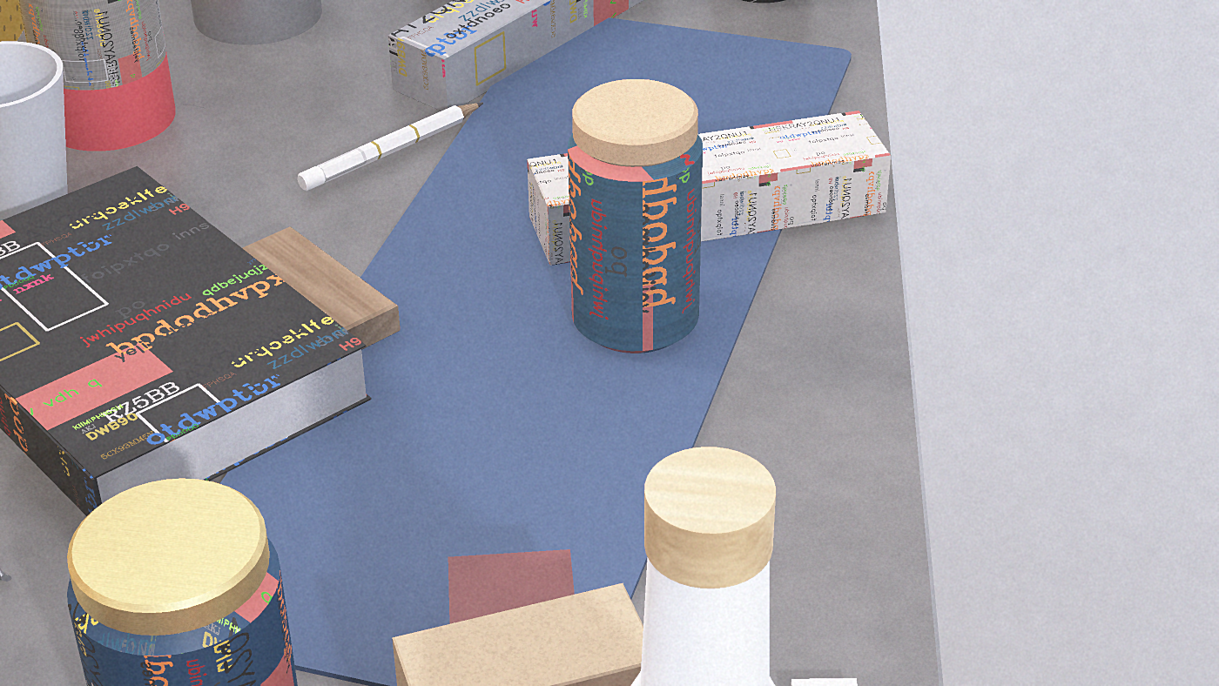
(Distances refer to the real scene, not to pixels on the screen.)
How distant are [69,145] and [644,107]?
392mm

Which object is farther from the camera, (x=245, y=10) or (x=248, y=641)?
(x=245, y=10)

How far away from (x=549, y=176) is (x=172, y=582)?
0.403m

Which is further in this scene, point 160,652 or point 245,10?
point 245,10

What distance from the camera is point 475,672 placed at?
69.7 cm

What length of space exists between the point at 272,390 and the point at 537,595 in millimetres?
197

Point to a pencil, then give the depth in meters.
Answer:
(384, 145), 1.135 meters

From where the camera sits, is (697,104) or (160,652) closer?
(160,652)

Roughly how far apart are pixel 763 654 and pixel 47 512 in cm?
51.4

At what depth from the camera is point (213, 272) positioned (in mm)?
994

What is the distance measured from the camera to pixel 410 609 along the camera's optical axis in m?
0.852

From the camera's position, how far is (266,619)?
2.394 ft

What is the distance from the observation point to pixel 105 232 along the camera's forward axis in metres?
1.023

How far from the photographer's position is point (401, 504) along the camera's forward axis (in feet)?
2.970

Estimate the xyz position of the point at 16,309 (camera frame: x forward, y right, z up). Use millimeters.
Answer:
(971, -286, 16)

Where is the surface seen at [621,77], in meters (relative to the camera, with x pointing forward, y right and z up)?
(1.211, 0.007, 0.160)

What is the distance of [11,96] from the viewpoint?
1.104m

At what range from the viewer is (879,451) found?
936 mm
